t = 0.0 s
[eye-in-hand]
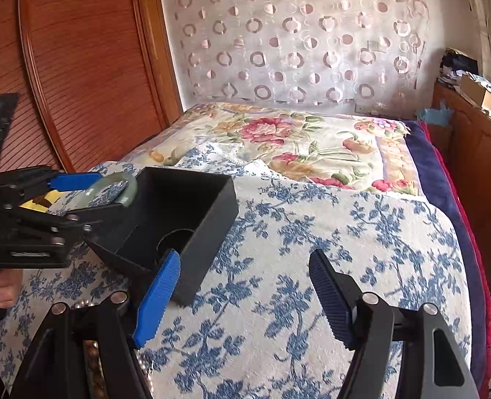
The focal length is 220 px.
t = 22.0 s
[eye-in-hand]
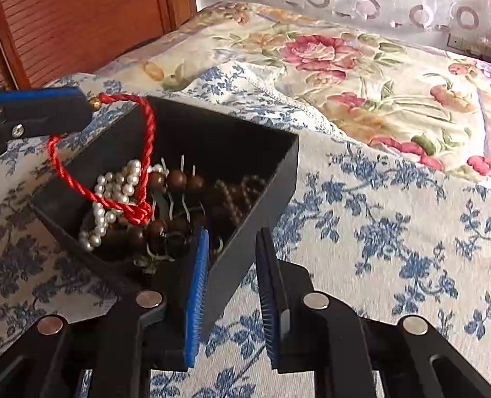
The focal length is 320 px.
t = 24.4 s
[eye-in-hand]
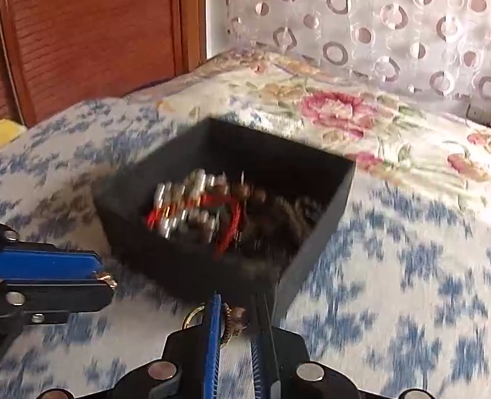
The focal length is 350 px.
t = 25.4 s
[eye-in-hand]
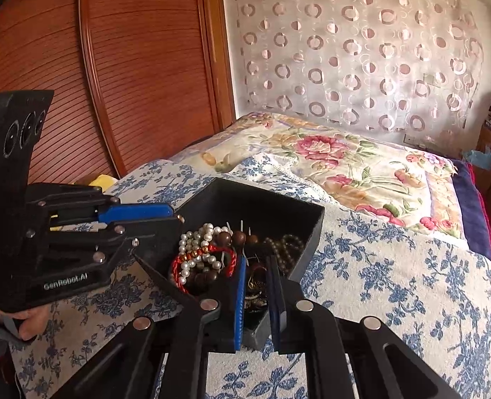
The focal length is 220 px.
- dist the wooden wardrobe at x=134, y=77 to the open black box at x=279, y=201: 0.95 meters
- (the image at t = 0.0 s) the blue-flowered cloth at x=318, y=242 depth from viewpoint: 0.22 meters
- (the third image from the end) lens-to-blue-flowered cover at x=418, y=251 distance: 0.20 meters
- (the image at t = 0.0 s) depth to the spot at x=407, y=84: 1.33 meters
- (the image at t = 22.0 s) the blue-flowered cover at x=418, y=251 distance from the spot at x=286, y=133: 0.12 meters
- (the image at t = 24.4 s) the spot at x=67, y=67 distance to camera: 0.90 meters
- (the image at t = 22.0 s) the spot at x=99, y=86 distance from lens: 0.37 meters
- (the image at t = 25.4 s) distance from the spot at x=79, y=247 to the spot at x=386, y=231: 0.29 meters
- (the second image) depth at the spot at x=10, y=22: 0.62 meters
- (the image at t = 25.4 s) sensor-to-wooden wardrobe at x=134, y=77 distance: 0.77 meters
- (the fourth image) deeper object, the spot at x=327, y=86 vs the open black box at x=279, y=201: the spot at x=327, y=86
